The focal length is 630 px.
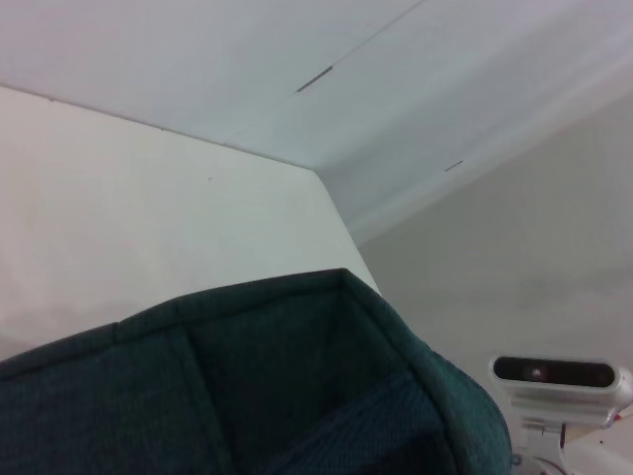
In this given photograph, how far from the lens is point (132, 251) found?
0.456 m

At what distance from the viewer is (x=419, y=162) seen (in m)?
1.114

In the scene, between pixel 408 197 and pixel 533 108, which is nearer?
pixel 533 108

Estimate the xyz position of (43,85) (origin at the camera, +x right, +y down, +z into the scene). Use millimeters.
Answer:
(-189, -106, 438)

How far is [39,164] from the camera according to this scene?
1.362ft

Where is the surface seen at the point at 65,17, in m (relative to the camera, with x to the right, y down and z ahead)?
(-0.152, -0.134, 0.384)

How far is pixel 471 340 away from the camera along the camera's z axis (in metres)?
1.517

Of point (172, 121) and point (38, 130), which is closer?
point (38, 130)

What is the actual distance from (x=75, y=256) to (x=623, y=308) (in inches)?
52.15

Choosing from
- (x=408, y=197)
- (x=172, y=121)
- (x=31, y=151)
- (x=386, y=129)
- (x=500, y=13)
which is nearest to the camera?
(x=31, y=151)

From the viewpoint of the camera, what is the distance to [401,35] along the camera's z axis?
61.6cm

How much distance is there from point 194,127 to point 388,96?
261mm

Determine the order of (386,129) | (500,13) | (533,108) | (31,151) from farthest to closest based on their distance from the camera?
(533,108) → (386,129) → (500,13) → (31,151)

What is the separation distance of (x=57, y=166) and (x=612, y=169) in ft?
4.099

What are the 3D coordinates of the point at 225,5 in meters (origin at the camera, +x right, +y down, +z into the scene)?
(-0.064, -0.163, 0.444)

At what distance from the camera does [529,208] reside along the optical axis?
1.439 metres

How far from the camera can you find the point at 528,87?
977 millimetres

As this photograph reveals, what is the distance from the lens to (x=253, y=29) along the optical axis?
48.7 centimetres

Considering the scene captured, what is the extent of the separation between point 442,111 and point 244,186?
1.205 ft

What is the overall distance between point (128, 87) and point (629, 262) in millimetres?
1247

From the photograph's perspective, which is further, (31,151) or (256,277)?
(256,277)

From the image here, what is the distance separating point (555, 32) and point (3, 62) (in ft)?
2.171

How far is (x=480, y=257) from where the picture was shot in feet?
4.891
